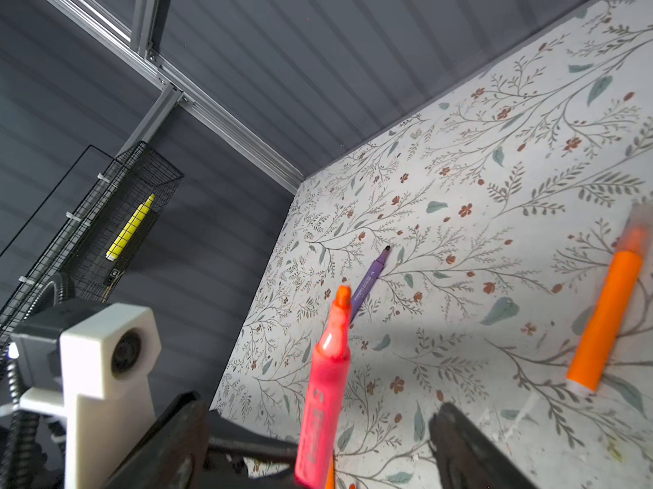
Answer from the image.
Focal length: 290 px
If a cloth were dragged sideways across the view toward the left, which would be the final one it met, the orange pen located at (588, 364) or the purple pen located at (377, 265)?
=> the purple pen
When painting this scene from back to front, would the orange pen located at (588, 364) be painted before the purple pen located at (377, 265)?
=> no
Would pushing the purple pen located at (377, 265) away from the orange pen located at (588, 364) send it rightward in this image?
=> no
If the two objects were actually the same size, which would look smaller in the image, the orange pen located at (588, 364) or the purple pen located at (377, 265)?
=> the purple pen
